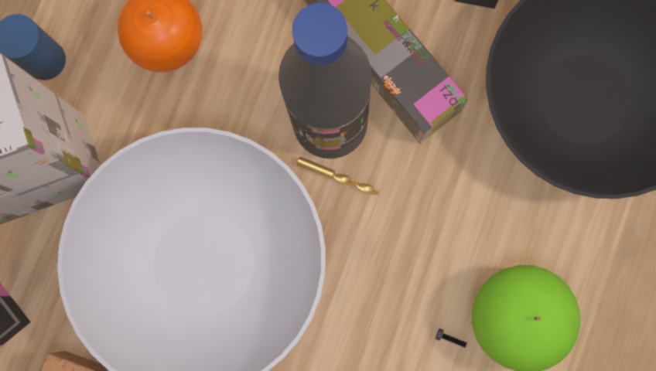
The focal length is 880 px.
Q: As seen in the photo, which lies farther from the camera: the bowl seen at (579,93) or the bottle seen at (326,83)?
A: the bowl
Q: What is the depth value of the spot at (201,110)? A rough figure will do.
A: 704mm
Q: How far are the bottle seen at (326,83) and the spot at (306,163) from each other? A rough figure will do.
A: 172mm
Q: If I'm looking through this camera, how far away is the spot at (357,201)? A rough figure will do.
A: 690mm
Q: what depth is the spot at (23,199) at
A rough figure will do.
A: 647mm
